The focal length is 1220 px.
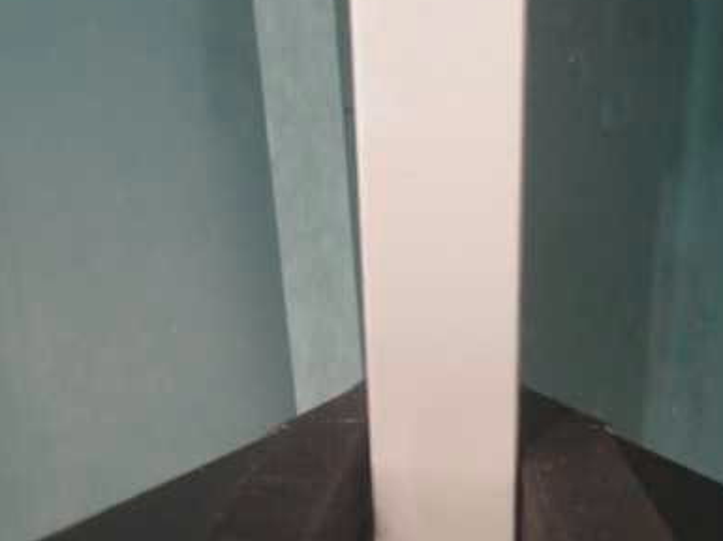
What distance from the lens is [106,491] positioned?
0.725 ft

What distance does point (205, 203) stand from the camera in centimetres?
19.8

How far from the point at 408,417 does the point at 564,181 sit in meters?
0.084

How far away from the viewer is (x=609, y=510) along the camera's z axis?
10.1cm

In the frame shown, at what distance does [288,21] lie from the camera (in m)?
0.186

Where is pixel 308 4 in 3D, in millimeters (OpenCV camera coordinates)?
(-8, -39, 185)

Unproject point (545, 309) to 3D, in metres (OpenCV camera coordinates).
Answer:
(0.031, 0.006, 0.201)

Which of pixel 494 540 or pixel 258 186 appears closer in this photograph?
pixel 494 540

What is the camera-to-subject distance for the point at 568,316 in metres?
0.201

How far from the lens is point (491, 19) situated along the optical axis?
0.104 meters

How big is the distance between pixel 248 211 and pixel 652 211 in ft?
0.212

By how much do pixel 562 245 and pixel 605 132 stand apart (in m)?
0.020

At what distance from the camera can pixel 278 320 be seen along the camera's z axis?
206mm

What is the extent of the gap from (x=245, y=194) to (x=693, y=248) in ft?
0.238

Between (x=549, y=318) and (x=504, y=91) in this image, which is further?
(x=549, y=318)

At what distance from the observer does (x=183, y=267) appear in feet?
0.665

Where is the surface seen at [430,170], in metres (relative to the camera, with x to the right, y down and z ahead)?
(0.006, -0.009, 0.110)

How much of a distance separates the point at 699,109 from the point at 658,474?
92mm

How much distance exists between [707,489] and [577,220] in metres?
0.094

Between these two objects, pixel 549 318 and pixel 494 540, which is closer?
pixel 494 540

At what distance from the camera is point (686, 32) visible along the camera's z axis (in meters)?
0.182
